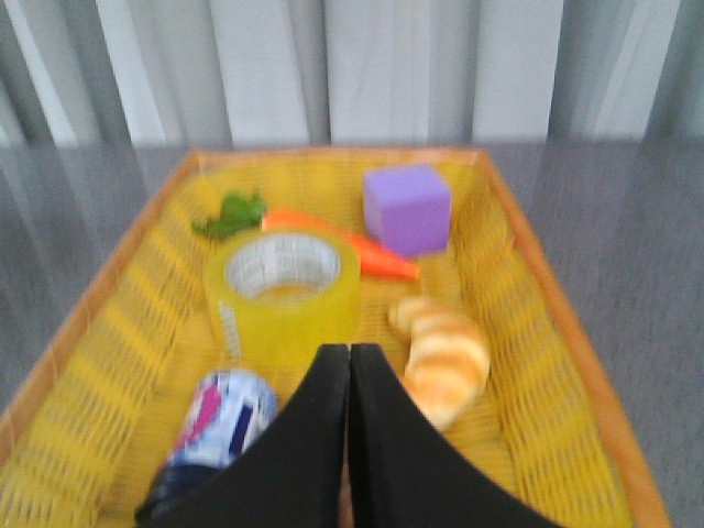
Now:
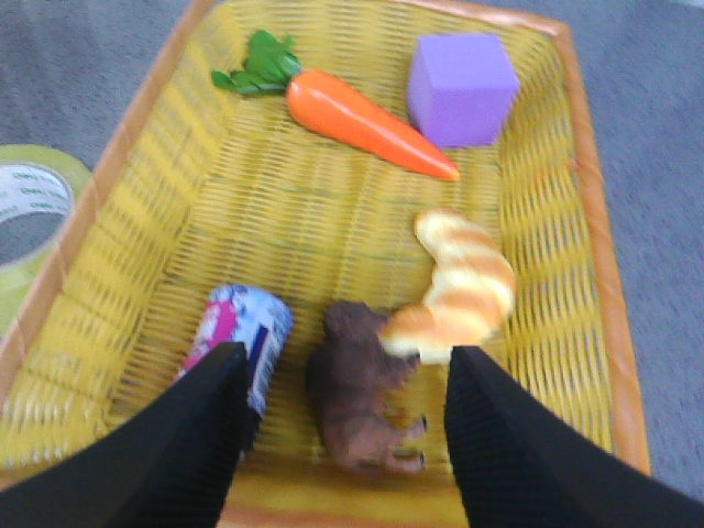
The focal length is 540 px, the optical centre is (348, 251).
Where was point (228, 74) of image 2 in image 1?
[205, 222]
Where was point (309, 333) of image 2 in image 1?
hidden
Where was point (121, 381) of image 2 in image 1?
[111, 489]
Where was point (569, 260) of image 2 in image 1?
[529, 314]
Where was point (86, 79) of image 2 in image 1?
[80, 251]
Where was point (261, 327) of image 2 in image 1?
[245, 405]
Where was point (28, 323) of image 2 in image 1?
[20, 414]
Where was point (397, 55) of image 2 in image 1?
[350, 196]
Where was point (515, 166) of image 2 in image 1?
[469, 261]
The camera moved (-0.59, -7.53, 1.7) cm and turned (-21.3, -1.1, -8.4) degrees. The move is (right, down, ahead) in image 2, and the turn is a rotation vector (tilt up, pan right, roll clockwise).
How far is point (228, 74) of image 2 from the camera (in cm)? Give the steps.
In image 1: (205, 222)
Lens distortion: small
With the camera's turn undone = (205, 222) rotated by (21.3, 1.1, 8.4) degrees = (224, -15)
Disparity in y = -15 - 74 = -89 px
Pixels from centre = -15 - 251 = -266 px
Depth = (focal length * move down - pixels from centre * move ahead) / disparity = (540 * (-7.53) - (-266) * 1.7) / (-89) = (-4066.2 - (-452.2)) / (-89) = -3614 / (-89) = 40.6 cm
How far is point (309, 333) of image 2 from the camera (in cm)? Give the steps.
In image 1: hidden, so can't triangulate
Estimated depth ≈ 32.6 cm
